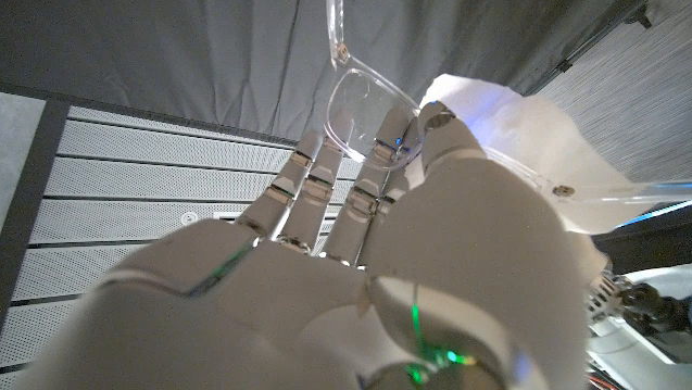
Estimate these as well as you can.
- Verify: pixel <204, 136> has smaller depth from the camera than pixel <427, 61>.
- no
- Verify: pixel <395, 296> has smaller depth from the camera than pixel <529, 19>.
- yes
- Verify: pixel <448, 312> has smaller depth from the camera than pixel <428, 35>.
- yes
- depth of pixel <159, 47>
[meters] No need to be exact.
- Measured from the camera, pixel <159, 47> is 0.55 metres away.
